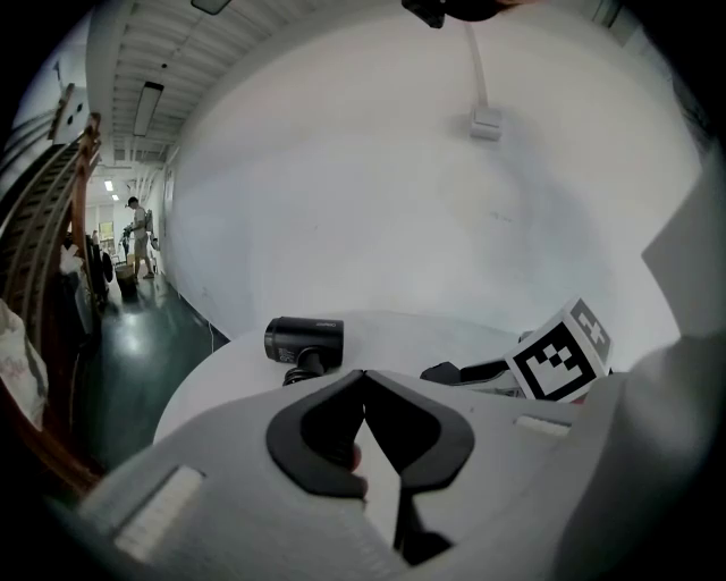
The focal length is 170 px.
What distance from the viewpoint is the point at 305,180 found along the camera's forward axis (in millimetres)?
577

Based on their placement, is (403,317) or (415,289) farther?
(415,289)

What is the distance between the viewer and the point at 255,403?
2.40 inches

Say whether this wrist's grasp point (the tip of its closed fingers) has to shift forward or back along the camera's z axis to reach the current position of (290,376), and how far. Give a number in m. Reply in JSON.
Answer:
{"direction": "forward", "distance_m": 0.064}

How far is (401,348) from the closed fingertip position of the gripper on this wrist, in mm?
231

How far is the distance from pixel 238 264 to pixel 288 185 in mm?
564

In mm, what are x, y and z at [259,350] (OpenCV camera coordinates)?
(-183, 109, 265)

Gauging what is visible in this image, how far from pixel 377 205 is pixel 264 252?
22.57 inches

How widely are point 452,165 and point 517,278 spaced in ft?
1.22

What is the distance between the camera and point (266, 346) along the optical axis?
0.747ft

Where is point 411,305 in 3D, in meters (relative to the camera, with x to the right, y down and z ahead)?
(0.154, 0.055, 0.531)

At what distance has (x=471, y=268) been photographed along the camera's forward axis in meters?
0.44

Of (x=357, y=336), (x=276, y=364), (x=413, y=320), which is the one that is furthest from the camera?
(x=413, y=320)

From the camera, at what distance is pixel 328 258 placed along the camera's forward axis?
0.61m

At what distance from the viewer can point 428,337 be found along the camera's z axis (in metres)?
0.37

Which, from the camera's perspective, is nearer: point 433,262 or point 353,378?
point 353,378

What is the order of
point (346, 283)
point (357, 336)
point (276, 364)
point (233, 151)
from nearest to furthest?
point (276, 364) → point (357, 336) → point (346, 283) → point (233, 151)

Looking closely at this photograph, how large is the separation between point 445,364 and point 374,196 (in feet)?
1.61

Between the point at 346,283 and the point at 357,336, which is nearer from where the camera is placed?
the point at 357,336

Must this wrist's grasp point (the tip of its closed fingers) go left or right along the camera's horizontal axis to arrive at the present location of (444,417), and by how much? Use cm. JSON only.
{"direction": "right", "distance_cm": 2.4}

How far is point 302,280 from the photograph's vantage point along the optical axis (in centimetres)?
68.7

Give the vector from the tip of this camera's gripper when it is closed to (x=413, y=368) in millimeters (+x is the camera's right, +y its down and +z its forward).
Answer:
(79, 84, 161)

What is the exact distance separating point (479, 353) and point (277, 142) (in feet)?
3.49

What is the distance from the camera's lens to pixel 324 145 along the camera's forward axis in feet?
1.69

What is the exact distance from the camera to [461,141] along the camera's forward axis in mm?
358

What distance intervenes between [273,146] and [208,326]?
1723 mm

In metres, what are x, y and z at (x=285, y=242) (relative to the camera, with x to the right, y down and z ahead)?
(-0.330, -0.198, 0.679)
